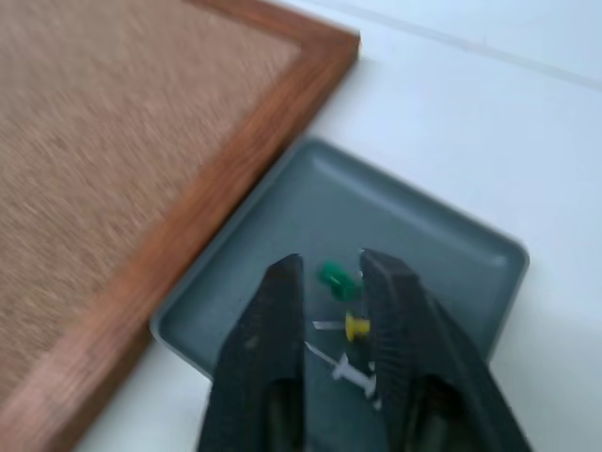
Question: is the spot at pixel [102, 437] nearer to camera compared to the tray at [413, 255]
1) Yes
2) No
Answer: 1

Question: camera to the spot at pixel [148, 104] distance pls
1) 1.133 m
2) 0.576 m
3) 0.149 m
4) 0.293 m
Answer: 3

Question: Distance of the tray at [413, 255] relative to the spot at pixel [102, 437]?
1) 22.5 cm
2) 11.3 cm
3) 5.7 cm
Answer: 2

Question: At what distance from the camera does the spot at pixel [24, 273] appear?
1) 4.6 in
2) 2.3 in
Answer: 1

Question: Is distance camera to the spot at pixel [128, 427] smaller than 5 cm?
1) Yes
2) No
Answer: 2

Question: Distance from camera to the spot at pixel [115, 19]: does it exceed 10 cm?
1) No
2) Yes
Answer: 2

